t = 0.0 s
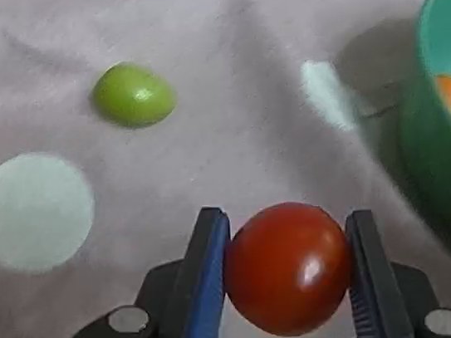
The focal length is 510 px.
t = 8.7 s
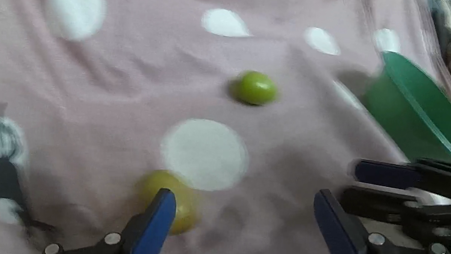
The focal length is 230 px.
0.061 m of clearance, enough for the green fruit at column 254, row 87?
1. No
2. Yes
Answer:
2
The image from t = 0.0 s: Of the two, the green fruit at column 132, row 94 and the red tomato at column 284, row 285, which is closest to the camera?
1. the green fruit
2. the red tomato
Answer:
2
